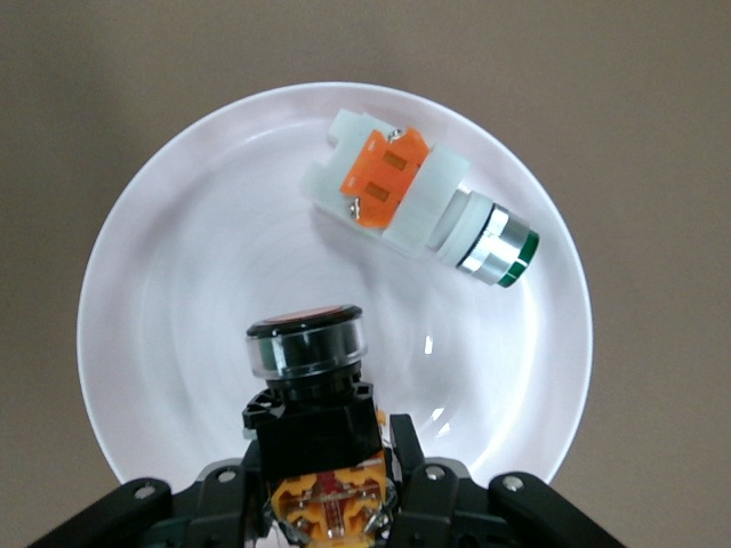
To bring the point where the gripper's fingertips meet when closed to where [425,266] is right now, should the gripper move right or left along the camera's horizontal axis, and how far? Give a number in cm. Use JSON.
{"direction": "right", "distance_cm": 3.3}

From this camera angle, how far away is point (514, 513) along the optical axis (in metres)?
0.098

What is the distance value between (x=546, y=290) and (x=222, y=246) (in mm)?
125

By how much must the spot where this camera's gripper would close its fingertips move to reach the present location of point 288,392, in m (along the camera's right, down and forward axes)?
(-0.011, -0.028, -0.043)

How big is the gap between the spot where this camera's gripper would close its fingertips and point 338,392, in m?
0.050

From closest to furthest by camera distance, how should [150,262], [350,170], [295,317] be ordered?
[295,317] → [350,170] → [150,262]

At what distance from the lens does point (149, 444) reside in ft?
0.551

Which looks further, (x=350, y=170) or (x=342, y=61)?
(x=342, y=61)

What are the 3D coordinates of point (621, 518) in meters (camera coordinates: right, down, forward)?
(0.103, 0.099, 0.178)

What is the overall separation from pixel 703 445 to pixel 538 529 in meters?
0.131

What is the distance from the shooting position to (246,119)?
16.1cm

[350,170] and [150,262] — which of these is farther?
[150,262]

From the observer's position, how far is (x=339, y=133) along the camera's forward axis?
0.510ft

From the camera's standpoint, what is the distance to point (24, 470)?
0.177 m

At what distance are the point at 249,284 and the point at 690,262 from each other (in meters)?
0.176

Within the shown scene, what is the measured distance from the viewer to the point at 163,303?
171 millimetres

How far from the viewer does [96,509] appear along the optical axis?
0.101 metres

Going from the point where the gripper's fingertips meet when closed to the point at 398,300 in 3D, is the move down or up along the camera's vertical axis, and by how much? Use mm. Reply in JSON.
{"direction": "up", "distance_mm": 50}

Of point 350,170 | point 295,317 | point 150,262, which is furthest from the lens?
point 150,262

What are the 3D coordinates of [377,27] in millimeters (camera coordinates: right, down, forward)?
(4, -99, 175)

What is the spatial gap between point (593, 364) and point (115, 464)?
185 millimetres

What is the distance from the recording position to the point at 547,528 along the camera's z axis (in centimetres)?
9.2

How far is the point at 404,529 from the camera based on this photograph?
87 mm

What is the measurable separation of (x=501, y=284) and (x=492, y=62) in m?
0.091

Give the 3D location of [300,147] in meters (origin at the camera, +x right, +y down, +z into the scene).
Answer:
(-0.025, -0.048, 0.167)

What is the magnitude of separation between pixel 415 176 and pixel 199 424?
0.411 feet

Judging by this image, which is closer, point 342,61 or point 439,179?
point 439,179
